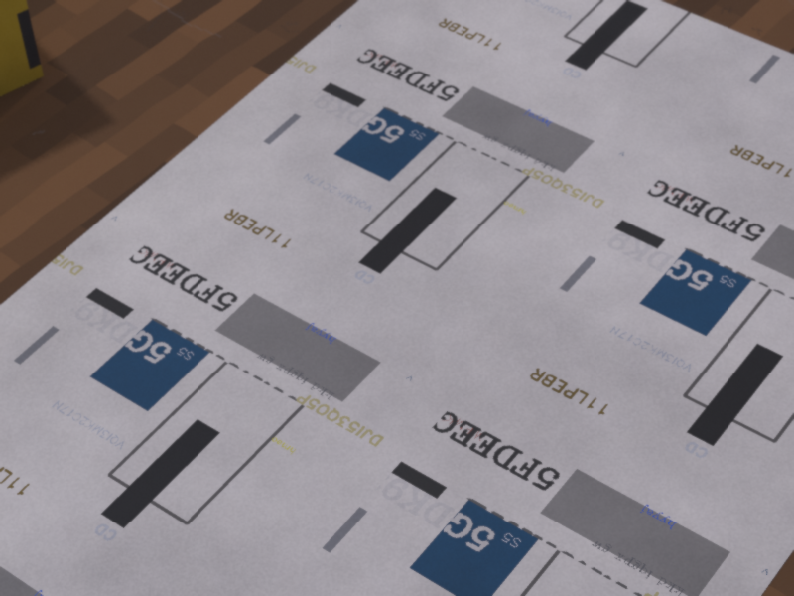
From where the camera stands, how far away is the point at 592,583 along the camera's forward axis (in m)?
0.421

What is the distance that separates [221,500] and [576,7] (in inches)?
8.31

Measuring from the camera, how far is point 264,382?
1.528ft

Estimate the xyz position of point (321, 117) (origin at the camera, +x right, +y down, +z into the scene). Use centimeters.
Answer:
(-2.2, -5.3, 53.5)

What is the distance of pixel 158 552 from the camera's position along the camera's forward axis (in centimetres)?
43.1

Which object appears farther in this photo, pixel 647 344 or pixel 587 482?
pixel 647 344

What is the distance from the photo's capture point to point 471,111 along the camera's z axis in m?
0.534

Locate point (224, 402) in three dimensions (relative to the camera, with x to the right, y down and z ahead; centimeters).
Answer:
(-4.4, 2.7, 46.2)

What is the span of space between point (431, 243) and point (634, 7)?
0.120 metres

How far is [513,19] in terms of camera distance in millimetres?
563

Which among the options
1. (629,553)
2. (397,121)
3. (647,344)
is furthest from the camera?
(397,121)

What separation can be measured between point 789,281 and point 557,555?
10.9 centimetres

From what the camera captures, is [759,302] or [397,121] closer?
[759,302]

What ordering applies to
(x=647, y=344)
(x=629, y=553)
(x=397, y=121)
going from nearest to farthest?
(x=629, y=553)
(x=647, y=344)
(x=397, y=121)

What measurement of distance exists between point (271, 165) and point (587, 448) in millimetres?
134

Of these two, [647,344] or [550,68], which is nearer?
[647,344]

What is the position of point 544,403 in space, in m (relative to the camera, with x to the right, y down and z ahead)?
(0.037, 0.027, 0.458)

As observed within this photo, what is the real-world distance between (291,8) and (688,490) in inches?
8.53

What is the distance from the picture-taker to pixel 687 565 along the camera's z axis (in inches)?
16.67

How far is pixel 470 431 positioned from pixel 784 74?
164 millimetres

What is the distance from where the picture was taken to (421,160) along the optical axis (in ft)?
1.708

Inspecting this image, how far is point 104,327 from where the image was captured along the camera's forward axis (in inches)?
18.93

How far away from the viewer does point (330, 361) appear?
47.0 cm
